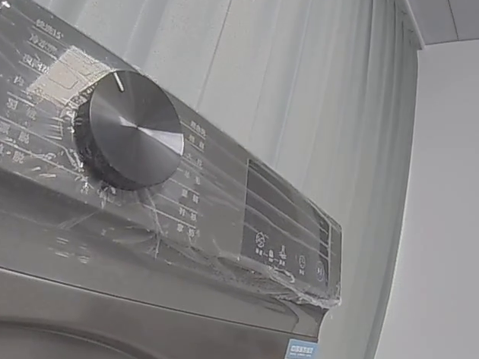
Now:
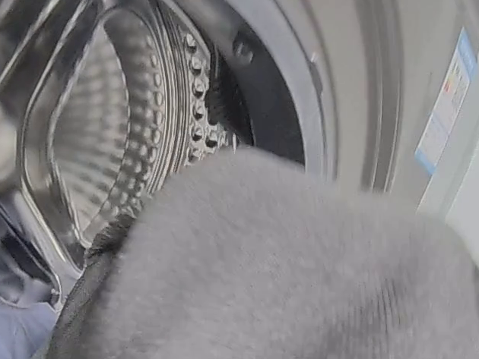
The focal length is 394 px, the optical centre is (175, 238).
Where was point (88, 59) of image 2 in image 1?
out of view
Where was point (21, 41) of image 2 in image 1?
out of view
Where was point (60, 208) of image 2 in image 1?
out of view
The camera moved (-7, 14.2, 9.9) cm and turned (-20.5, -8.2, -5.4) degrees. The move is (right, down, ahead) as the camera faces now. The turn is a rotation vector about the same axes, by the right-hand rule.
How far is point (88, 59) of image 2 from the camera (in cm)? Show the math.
Same point in image 1: out of view, so can't triangulate
Estimated depth ≈ 40.7 cm
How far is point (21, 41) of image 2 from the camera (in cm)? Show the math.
Same point in image 1: out of view, so can't triangulate
Estimated depth ≈ 34.2 cm
